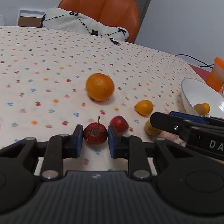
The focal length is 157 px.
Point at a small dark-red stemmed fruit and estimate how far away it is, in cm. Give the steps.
Position in the image: (94, 133)
Edges: (89, 123), (101, 144)
Apparent size = √((101 − 89)² + (144 − 123)²) = 24 px
Actual size ≈ 2.3 cm
Distance = focal length × actual size / apparent size = 157 × 2.3 / 24 = 15.0 cm
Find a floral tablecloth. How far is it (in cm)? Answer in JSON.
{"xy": [13, 82], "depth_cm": 21.2}
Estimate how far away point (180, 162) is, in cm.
6.2
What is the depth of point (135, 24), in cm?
77.8
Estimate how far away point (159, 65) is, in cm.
42.8
